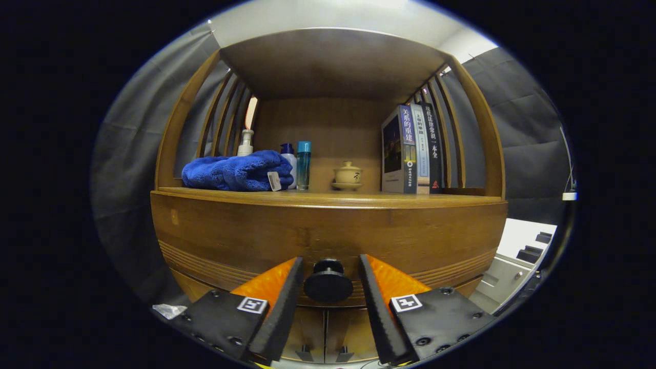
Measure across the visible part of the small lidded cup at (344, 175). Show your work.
Physical size ≈ 7.0 cm
Opposite edges: (334, 175), (361, 176)
Apparent size = √((361 − 334)² + (176 − 175)²) = 27 px
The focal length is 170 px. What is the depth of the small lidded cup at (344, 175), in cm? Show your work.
Depth = focal length × physical size / apparent size = 170 × 7.0 / 27 = 44.1 cm
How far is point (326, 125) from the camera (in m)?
0.517
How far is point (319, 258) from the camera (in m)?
0.145
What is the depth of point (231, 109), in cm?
33.9
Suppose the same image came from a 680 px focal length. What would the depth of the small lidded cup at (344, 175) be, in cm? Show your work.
Depth = focal length × physical size / apparent size = 680 × 7.0 / 27 = 176.3 cm
